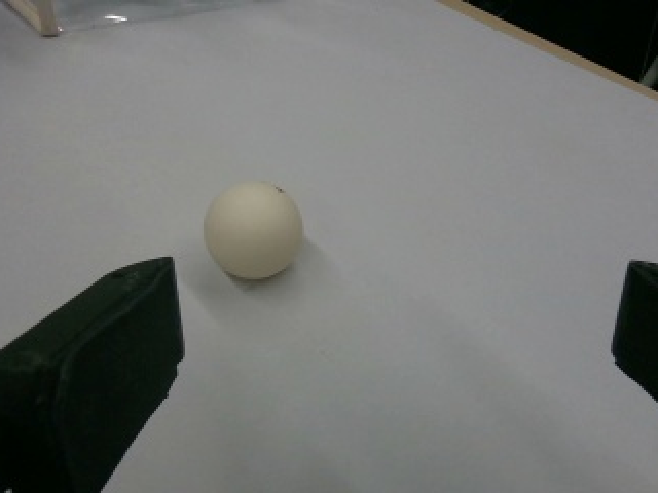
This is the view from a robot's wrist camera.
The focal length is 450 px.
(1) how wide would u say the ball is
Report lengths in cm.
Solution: Just about 3.8 centimetres.
